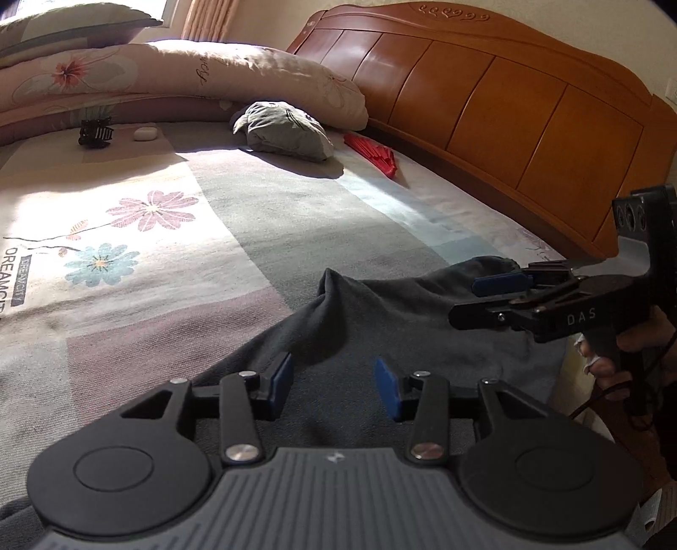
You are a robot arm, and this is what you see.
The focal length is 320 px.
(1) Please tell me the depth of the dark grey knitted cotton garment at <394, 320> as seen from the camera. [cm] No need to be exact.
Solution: Looks like 26 centimeters.
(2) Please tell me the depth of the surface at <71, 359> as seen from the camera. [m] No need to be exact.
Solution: It's roughly 0.14 meters from the lens.
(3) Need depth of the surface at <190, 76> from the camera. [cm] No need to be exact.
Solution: 54 centimeters from the camera.
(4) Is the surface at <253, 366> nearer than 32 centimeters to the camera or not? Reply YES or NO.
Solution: YES
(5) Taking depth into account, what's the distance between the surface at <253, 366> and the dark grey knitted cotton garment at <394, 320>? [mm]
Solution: Best guess: 128 millimeters.
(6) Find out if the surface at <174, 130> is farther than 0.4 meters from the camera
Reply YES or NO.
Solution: YES
